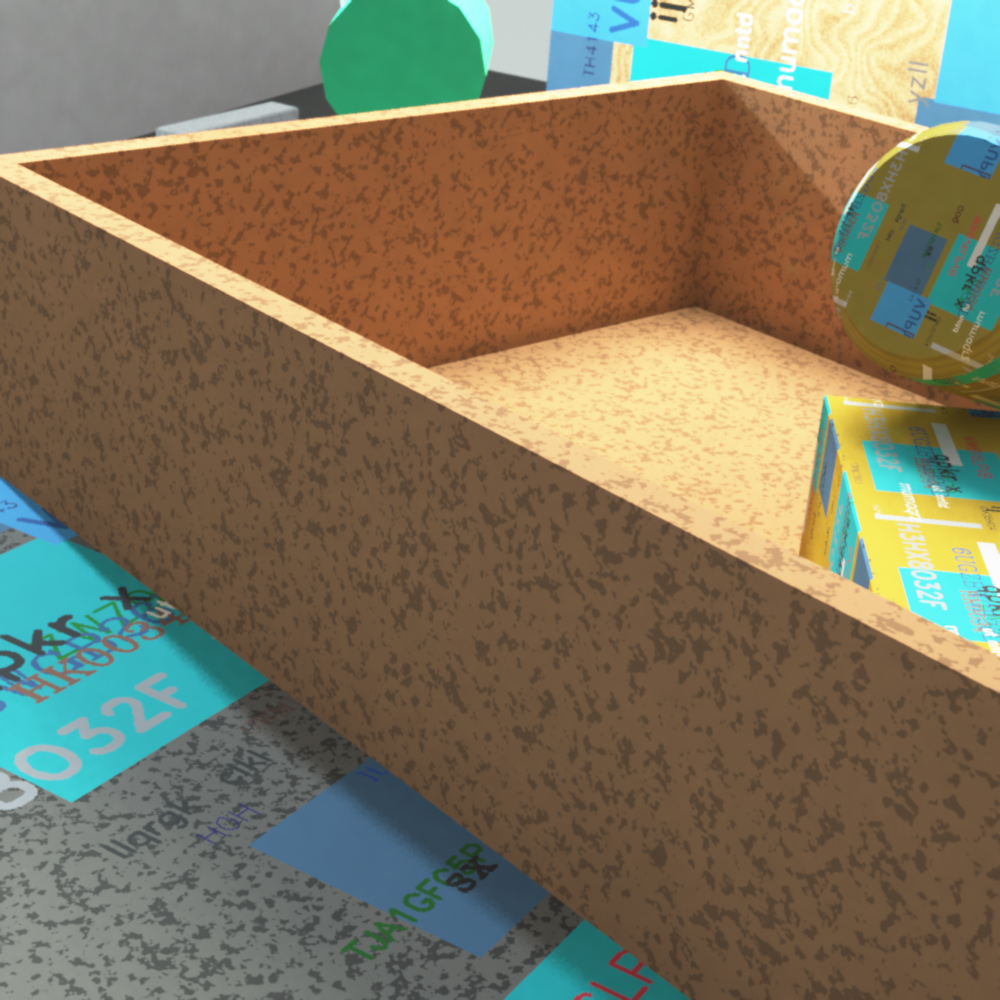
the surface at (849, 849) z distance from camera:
0.387 m
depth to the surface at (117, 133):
4.794 m
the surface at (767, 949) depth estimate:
0.414 m
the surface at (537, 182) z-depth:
0.815 m
